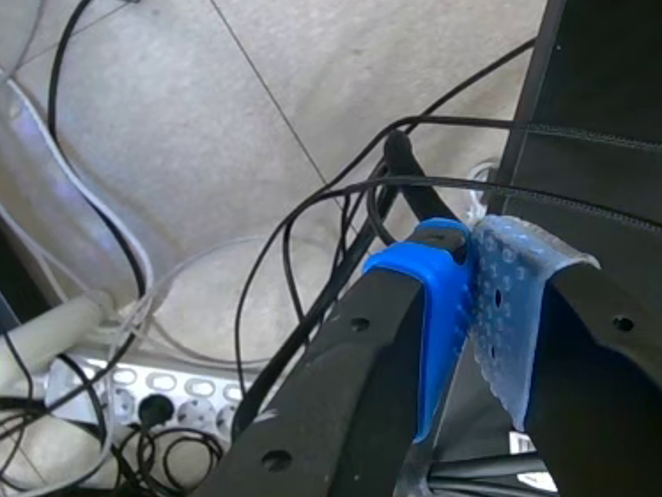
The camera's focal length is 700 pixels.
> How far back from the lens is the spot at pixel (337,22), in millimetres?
778 millimetres or so.
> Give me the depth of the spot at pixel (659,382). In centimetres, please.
Roughly 7.0 centimetres from the viewpoint.
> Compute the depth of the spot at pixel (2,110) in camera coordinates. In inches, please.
The spot at pixel (2,110) sits about 31.1 inches away.
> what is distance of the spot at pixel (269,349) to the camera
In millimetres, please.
820 millimetres from the camera.
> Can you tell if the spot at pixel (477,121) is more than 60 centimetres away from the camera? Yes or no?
No
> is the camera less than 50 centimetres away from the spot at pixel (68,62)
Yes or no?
No
